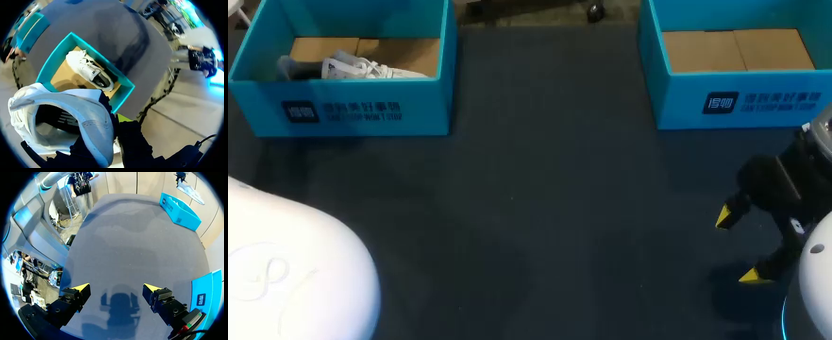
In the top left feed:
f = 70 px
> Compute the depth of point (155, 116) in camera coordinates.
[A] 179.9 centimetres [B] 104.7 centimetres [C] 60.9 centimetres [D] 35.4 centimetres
B
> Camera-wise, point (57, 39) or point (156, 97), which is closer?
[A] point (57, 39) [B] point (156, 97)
A
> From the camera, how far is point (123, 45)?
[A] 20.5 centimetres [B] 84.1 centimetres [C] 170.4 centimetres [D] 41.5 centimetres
D
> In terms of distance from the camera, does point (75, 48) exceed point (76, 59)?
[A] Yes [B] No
A
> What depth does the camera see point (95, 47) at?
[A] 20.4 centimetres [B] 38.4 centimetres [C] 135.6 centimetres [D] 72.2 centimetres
B
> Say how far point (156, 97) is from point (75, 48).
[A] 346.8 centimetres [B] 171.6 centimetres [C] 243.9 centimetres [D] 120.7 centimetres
B
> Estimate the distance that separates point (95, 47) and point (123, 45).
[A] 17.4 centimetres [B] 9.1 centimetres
A
